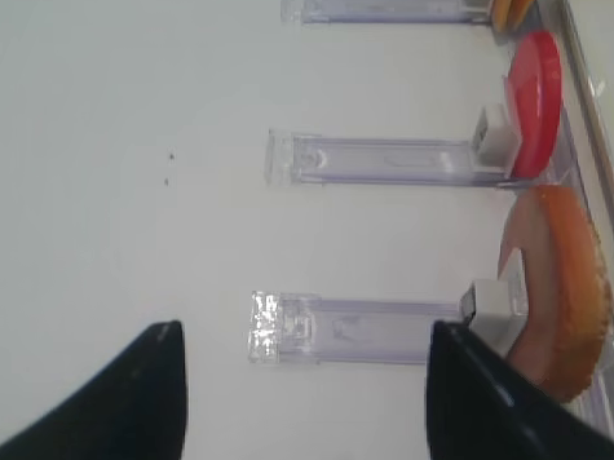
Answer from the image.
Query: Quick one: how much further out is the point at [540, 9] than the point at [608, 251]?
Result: 0.106 metres
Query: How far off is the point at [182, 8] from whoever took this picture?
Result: 0.480 metres
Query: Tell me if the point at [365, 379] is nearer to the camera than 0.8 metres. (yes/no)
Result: yes
